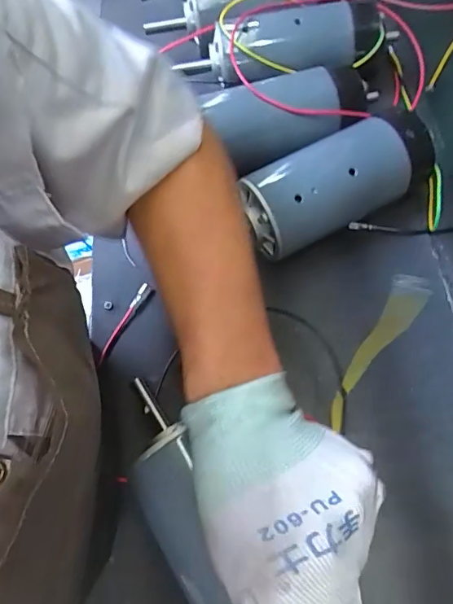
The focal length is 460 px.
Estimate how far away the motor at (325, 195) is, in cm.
38.6
